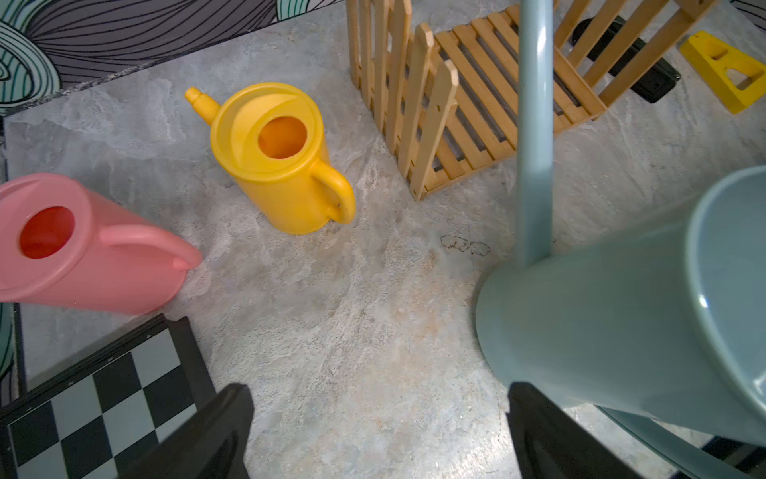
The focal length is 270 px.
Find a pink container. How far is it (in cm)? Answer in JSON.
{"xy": [83, 255], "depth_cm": 19.8}
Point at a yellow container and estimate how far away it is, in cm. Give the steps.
Location: (267, 128)
Edge pixels: (230, 174), (323, 128)
Size in the image = √((323 - 230)² + (174 - 128)²) = 104 px
Real size ≈ 8.2 cm
Distance from the camera = focal length × real size / size in the image = 270 × 8.2 / 104 = 21.3 cm
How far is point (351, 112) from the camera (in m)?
0.38
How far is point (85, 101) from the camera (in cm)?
37.3
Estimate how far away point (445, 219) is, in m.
0.33
